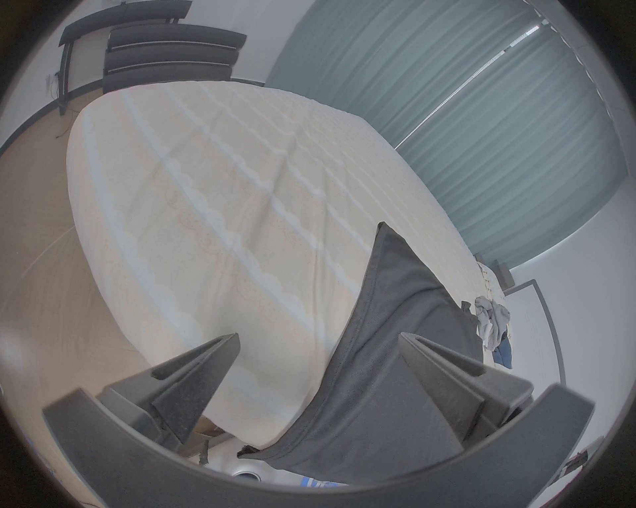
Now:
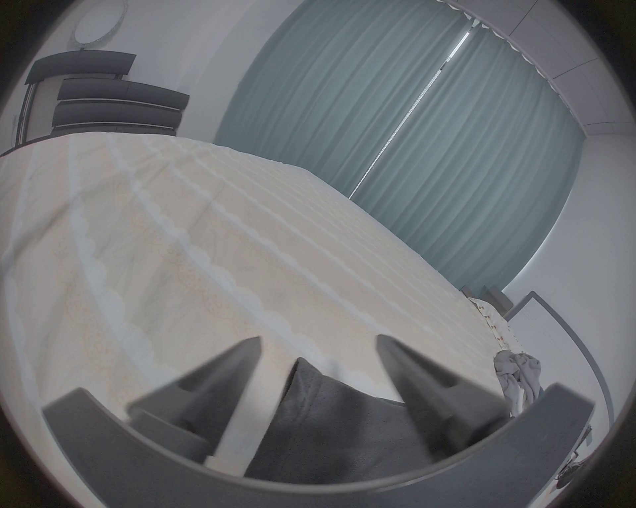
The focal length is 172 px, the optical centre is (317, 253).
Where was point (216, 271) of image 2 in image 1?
[356, 181]
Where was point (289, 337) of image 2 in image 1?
[380, 208]
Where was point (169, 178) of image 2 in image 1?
[314, 131]
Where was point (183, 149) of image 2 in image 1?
[298, 105]
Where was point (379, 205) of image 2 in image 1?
[421, 161]
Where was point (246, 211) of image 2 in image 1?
[352, 156]
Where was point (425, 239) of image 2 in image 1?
[454, 201]
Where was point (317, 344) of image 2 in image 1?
[388, 214]
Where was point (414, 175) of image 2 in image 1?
[457, 142]
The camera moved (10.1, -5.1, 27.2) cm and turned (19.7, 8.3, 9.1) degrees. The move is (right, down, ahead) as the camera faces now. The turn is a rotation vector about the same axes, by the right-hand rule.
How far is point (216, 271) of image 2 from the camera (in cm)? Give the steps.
Match in image 1: (356, 181)
Lens distortion: too large to triangulate
Estimated depth ≈ 13.1 cm
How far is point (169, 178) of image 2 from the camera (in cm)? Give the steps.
Match in image 1: (314, 131)
Lens distortion: too large to triangulate
Estimated depth ≈ 18.3 cm
